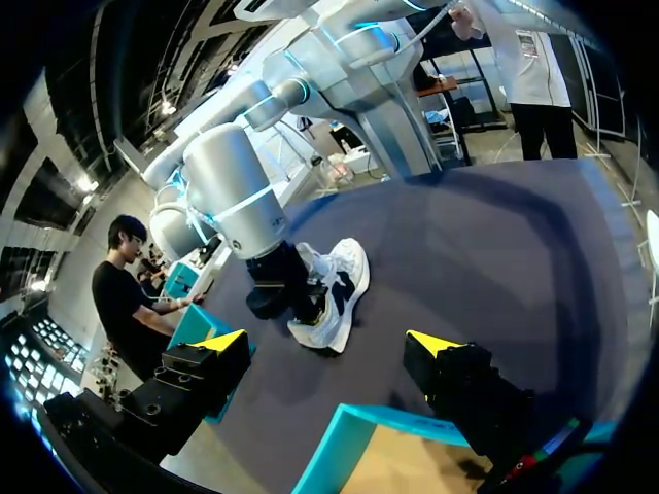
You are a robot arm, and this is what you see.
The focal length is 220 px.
range to the point at [140, 272] (cm) ... 374.7
viewer distance to the point at [318, 188] (cm) ... 301.0
farther object (the point at [422, 305] | the point at [297, 116]) ... point at [297, 116]
the point at [423, 282] distance from viewpoint (cm) ... 41.2
